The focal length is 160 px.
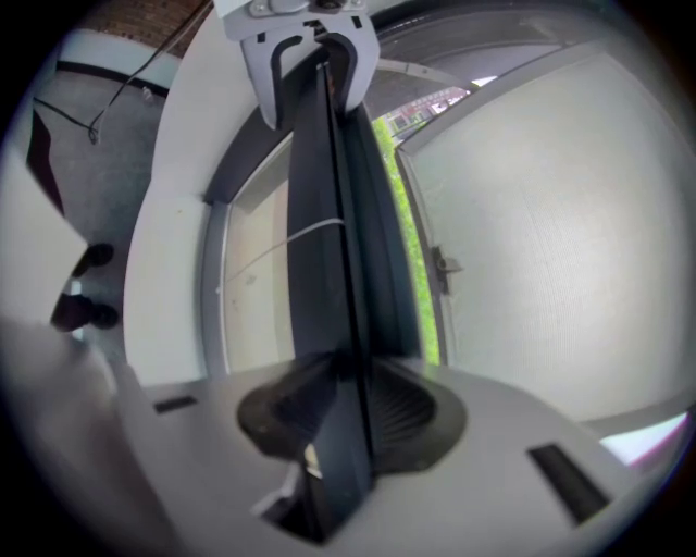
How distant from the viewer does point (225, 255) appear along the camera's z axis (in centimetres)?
57.2

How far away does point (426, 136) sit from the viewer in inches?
14.44

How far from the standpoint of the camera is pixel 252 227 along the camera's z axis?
0.596m

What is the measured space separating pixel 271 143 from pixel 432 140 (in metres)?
0.484

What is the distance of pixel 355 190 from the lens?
0.128m

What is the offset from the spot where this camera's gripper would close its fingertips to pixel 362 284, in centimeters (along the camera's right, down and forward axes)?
(1.5, -4.6, 1.2)

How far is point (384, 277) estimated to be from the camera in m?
0.113

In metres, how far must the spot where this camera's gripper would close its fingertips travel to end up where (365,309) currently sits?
0.034

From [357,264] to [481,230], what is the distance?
34.4cm

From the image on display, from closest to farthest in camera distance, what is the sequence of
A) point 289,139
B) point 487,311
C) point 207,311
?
point 487,311, point 289,139, point 207,311

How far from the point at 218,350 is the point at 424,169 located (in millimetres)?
926

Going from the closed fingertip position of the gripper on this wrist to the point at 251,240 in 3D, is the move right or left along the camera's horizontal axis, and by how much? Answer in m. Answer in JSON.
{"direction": "left", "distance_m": 0.392}

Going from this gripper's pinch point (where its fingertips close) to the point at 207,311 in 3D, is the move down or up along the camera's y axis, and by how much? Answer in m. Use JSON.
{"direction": "down", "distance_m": 0.084}

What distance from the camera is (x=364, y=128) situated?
0.427 feet

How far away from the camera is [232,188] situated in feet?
1.727

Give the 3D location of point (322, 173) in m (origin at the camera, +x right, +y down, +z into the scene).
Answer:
(-0.027, -0.094, 0.137)

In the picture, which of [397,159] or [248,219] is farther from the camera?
[248,219]

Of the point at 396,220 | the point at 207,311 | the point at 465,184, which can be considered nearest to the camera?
the point at 396,220

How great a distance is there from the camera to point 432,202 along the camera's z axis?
38.8 cm

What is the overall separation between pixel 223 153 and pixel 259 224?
293 millimetres

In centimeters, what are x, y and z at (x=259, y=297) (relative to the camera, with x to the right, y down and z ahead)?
(-31.3, 7.8, 50.7)

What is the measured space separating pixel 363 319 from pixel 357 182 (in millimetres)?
111

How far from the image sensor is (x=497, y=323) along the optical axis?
26.7cm

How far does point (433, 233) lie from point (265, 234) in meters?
0.541

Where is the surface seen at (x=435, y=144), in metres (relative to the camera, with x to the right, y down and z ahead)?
(0.244, -0.381, 0.371)

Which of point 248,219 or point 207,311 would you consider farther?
point 248,219

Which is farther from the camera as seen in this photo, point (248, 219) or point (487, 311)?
point (248, 219)
